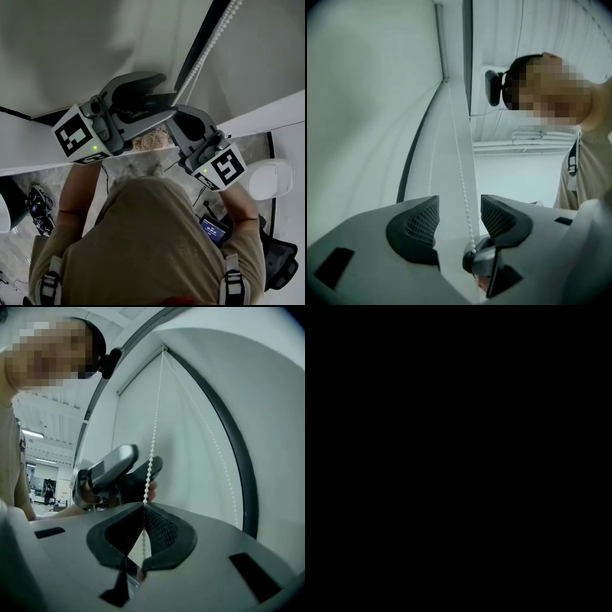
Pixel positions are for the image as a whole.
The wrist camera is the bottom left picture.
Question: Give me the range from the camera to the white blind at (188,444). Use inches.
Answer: Approx. 12 in.

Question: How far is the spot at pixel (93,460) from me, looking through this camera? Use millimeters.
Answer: Approx. 604 mm.

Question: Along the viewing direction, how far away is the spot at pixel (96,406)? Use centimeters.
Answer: Approx. 72 cm.

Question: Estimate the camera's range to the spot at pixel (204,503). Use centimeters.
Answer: Approx. 23 cm.

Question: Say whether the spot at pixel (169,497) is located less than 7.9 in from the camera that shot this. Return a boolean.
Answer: False

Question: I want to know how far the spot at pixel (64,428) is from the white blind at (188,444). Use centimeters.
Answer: Approx. 297 cm.

